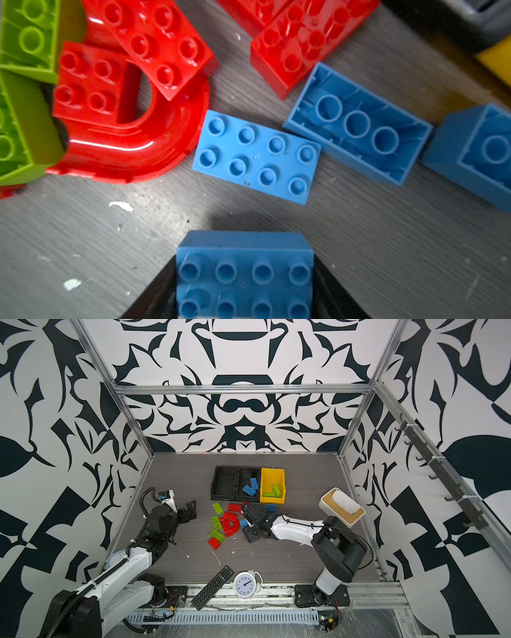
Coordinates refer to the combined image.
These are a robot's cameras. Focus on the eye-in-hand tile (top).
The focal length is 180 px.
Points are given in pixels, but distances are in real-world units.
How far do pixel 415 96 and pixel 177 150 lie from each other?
0.486ft

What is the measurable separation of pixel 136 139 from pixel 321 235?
126 millimetres

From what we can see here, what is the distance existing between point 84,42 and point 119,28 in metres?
0.044

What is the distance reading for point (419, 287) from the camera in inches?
4.37

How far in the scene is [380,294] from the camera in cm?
11.2

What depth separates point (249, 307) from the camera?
76mm

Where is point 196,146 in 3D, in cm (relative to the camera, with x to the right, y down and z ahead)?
(-3.2, -0.8, 11.4)

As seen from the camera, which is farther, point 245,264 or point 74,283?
point 74,283

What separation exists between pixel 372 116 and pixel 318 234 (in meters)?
0.073

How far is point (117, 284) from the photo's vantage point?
0.387 ft

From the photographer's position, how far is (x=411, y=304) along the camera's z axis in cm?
11.1

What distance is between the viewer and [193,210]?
0.380ft

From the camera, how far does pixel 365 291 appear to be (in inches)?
4.42

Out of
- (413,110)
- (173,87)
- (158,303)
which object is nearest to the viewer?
(158,303)

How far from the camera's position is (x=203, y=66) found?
0.088 m

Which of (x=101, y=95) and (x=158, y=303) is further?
(x=101, y=95)

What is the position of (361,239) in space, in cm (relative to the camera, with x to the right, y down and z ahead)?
(7.3, 4.7, 11.2)

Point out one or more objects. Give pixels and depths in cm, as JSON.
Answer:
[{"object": "blue rectangular studded plastic brick", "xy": [245, 265], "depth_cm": 7.7}]
